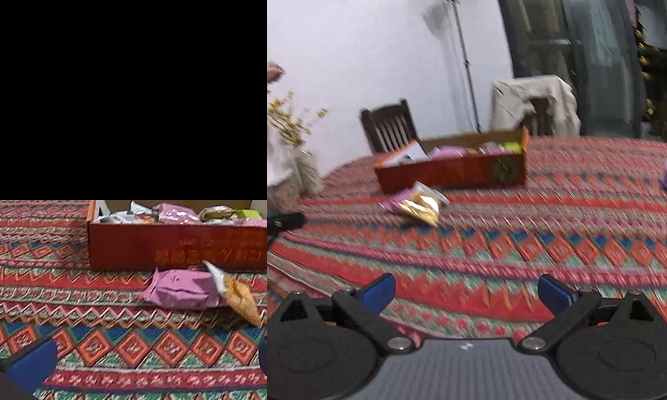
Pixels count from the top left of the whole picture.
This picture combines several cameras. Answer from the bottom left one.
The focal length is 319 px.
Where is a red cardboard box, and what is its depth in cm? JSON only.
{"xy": [196, 245], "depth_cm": 41.8}
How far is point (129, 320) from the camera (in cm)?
33.2
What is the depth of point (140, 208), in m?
0.586
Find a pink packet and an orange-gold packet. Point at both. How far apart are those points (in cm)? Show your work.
Pink packet: at (181, 290), depth ≈ 35.1 cm
Orange-gold packet: at (236, 294), depth ≈ 32.9 cm
Offset across the image ≈ 5.8 cm
Depth offset = 35.1 - 32.9 = 2.2 cm
Distance = √(offset across the image² + depth offset²) = √(5.8² + 2.2²) = 6.2 cm
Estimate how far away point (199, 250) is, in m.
0.423
